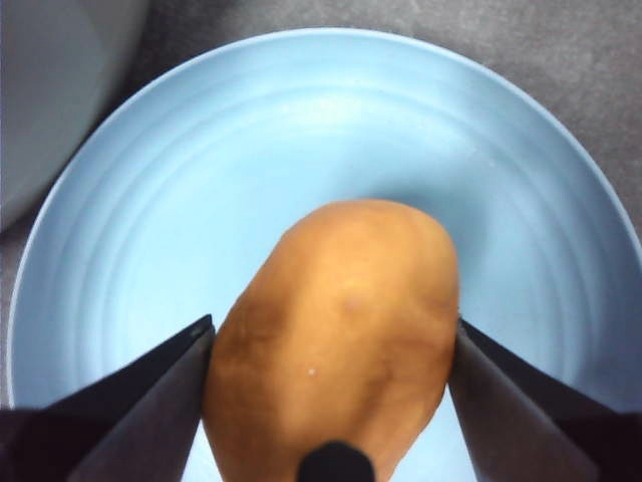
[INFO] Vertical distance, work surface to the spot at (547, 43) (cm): 0
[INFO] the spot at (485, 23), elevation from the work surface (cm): 0
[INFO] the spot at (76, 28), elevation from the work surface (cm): 5
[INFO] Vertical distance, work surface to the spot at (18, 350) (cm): 2
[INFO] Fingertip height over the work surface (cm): 3
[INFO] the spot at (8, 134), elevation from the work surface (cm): 5
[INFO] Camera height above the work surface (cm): 16
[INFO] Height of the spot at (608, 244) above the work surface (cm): 2
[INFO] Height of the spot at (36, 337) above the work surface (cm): 2
